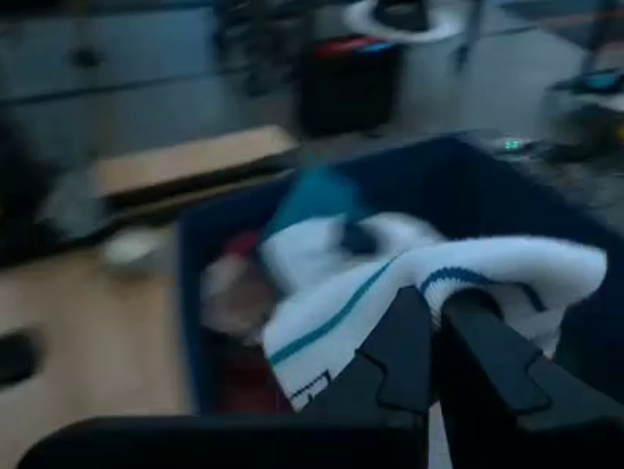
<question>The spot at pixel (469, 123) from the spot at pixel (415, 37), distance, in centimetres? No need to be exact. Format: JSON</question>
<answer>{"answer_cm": 87}</answer>
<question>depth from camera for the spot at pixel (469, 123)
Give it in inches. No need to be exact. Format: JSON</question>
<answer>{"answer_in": 94}</answer>
